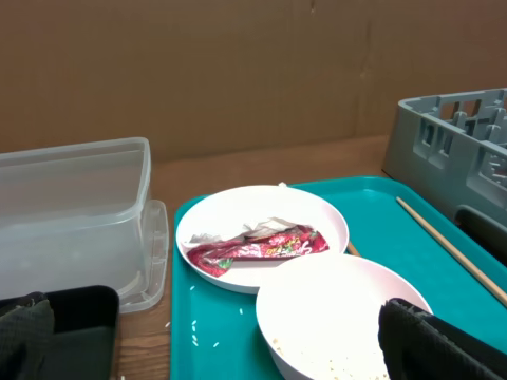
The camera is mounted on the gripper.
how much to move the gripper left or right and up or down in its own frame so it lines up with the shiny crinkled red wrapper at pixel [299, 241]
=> Move the gripper 8.2 cm to the right and 12.6 cm down.
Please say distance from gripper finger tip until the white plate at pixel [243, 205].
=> About 35.0 cm straight-line.
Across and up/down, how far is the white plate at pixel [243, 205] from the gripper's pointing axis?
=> The alignment correction needed for the white plate at pixel [243, 205] in the gripper frame is 3.2 cm to the right and 13.9 cm down.
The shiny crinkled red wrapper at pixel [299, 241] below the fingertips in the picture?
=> No.
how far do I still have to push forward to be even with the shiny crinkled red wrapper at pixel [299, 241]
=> It's 22.0 cm.
